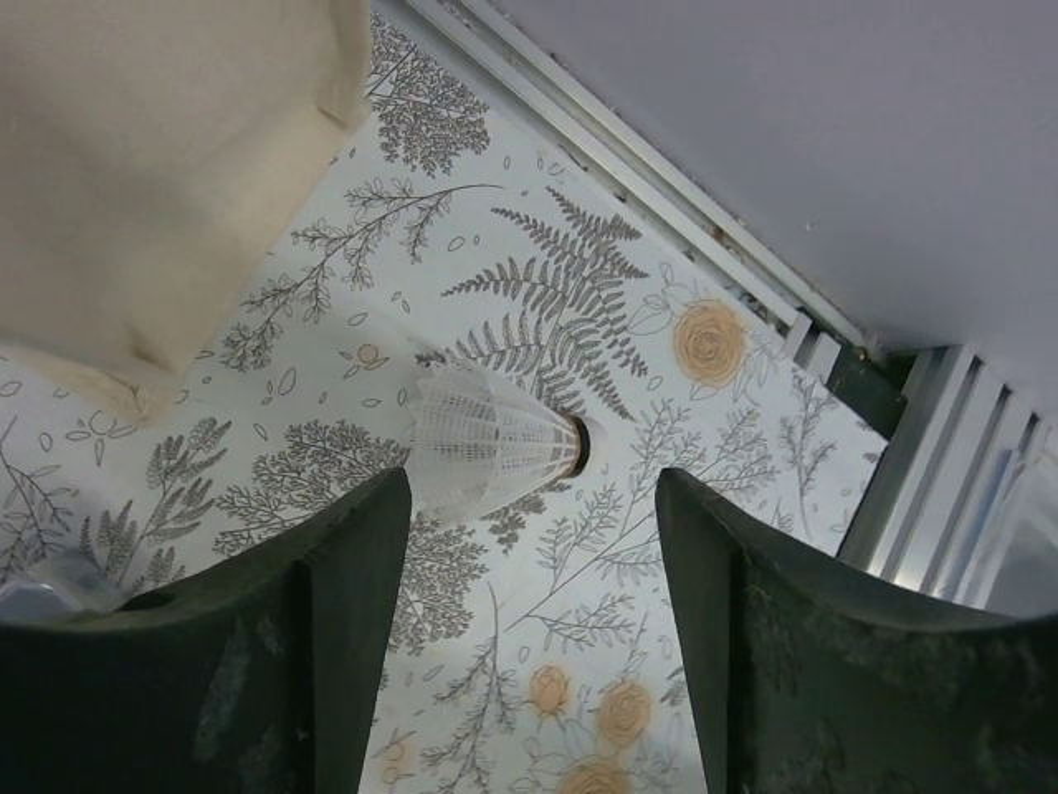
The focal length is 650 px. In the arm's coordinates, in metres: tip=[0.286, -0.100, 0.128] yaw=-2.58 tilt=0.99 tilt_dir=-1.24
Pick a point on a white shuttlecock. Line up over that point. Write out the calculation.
White shuttlecock: pixel (490, 445)
Spot straight below the gripper: (438, 475)
Gap right in the picture ~ 0.008 m
Gap up in the picture ~ 0.010 m
Picture right, in the arm's axes = (cos(yaw), sin(yaw)) = (cos(-2.58), sin(-2.58)) = (-0.846, -0.533)
Picture up, in the arm's axes = (-sin(yaw), cos(yaw)) = (0.533, -0.846)
Move = gap right * picture right + gap up * picture up = 0.008 * (-0.846, -0.533) + 0.010 * (0.533, -0.846) = (-0.001, -0.013) m
Goal = tip + move = (0.286, -0.100) + (-0.001, -0.013) = (0.285, -0.113) m
Length of the move = sqrt((-0.001)**2 + (-0.013)**2) = 0.013 m
Already lined up (within 0.02 m)? 0.013 < 0.02, so yes
